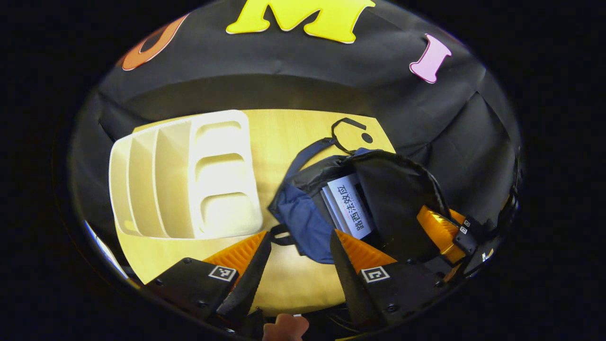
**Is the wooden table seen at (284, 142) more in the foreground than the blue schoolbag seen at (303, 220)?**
no

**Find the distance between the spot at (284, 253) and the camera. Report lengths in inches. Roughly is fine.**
~12 inches

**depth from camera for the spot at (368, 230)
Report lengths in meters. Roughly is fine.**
~0.33 meters

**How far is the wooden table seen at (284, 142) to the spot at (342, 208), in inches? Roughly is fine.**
~11 inches

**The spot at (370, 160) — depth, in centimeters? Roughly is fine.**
~28 centimeters

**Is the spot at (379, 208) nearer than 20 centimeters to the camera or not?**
no

